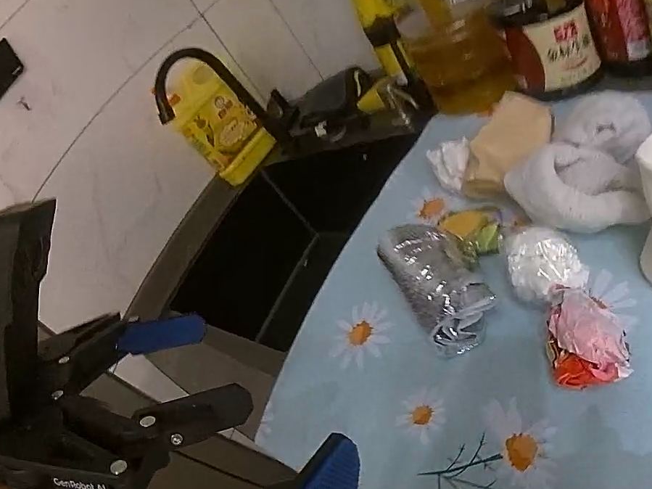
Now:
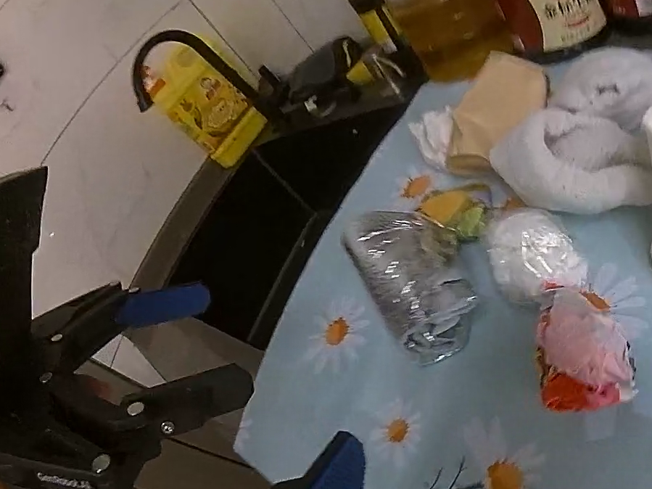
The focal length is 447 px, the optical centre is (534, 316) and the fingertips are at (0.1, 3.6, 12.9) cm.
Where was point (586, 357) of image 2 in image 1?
[591, 339]
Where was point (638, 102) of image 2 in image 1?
[630, 139]
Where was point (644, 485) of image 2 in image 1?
[640, 449]
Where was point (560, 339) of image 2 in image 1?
[569, 327]
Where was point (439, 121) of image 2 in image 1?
[457, 150]
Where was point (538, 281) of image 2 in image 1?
[549, 283]
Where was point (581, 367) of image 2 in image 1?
[587, 348]
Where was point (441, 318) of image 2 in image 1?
[466, 314]
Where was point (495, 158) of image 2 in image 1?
[510, 183]
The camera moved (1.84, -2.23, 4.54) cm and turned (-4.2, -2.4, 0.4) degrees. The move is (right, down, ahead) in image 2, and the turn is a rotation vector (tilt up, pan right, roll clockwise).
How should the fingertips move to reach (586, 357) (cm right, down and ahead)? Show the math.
Match in image 1: (591, 339)
Lens distortion: small
With the camera's turn undone = (591, 339) rotated by (4.2, 2.4, -0.4) degrees = (610, 306)
Parallax in y = 306 − 357 = -51 px
Pixels from centre = 306 − 316 = -10 px
Depth = (focal length × move down − pixels from centre × move ahead) / parallax = (447 × (-2.23) − (-10) × 4.54) / (-51) = (-996.81 − (-45.4)) / (-51) = -951.41 / (-51) = 18.7 cm
Right of the camera = (x − centre x) × depth / focal length = (586 − 534) × 18.7 / 447 = 2.2 cm
Down from the camera = (y − centre y) × depth / focal length = (357 − 316) × 18.7 / 447 = 1.7 cm
From the fingertips = (right, down, depth) − fingertips = (2.2, 1.7, 18.7) − (0.1, 3.6, 12.9) = (2.1, -1.9, 5.8) cm
Is that point where the fingertips would close? no
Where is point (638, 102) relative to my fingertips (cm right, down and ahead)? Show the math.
Match in image 1: (630, 139)
Lens distortion: too large to triangulate
Depth ≈ 23.1 cm
Right of the camera ≈ 6.0 cm
Down from the camera ≈ -12.3 cm
From the fingertips = (right, down, depth) − fingertips = (6.0, -12.3, 23.1) − (0.1, 3.6, 12.9) = (5.9, -15.9, 10.2) cm
Is that point where the fingertips would close? no
